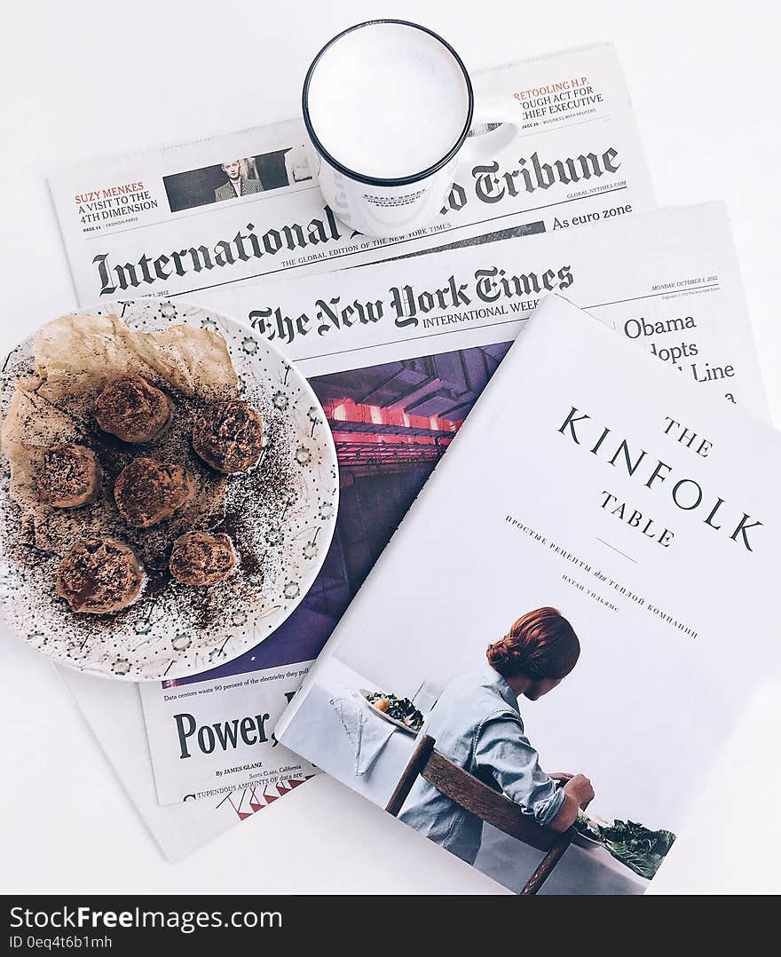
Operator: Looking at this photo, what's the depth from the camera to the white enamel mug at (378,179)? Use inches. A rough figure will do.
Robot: The camera sees the white enamel mug at (378,179) at a depth of 22 inches.
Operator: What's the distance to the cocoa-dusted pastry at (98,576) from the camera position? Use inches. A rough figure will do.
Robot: Along the camera's viewing axis, the cocoa-dusted pastry at (98,576) is 23 inches out.
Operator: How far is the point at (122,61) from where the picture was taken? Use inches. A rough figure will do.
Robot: As far as I can tell, the point at (122,61) is 26 inches from the camera.
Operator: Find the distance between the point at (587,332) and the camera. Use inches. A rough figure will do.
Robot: From the viewpoint of this photo, the point at (587,332) is 25 inches away.
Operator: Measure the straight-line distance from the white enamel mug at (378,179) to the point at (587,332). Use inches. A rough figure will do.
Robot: The distance separating the white enamel mug at (378,179) and the point at (587,332) is roughly 6 inches.
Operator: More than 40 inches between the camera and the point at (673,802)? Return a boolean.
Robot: false
